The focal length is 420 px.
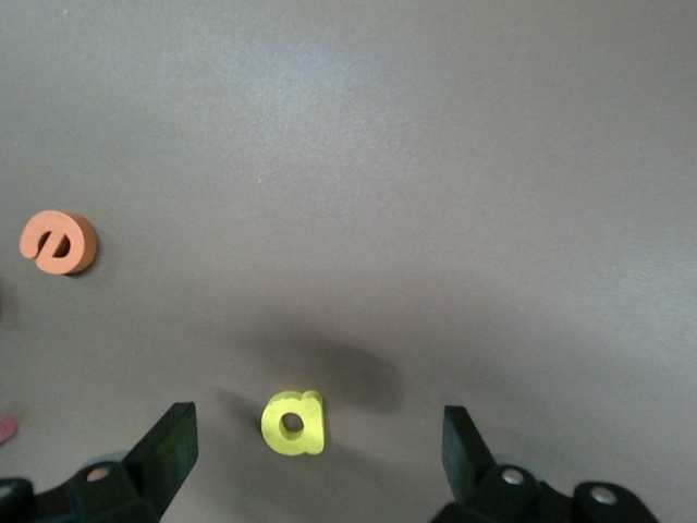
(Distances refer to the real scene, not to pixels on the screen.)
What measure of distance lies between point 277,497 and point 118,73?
189mm

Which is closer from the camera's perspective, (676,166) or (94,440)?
(676,166)

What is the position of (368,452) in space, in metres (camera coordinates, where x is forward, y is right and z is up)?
(0.178, 0.007, -0.080)

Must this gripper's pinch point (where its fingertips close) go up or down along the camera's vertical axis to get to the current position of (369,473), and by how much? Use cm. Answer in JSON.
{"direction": "down", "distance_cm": 3.0}

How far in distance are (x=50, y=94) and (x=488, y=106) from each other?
0.18m

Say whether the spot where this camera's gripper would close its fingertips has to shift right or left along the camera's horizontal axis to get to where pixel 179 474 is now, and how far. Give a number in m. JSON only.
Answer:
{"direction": "left", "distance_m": 0.045}

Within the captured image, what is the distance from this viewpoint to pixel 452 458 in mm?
134

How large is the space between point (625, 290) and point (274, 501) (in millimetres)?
171

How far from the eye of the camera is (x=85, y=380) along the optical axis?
0.592ft

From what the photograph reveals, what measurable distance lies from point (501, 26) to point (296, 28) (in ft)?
0.26

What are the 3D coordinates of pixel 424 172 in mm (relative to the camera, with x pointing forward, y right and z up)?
(166, 29, 36)

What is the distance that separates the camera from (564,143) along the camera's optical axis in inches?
6.42

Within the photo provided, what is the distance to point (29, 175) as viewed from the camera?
17.4cm

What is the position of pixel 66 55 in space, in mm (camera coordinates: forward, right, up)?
(169, -115, 84)

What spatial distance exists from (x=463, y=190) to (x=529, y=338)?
66 millimetres

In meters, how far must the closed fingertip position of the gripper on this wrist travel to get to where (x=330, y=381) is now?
0.02

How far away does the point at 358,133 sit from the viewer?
16.6 centimetres

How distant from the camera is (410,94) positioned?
0.16 metres

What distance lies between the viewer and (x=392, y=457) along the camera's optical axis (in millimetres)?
177

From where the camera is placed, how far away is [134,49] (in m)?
0.17

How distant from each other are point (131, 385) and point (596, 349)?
7.68 inches

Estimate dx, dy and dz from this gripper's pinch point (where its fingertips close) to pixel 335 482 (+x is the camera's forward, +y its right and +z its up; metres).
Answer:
(0.016, 0.004, -0.034)

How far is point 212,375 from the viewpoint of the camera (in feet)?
0.58
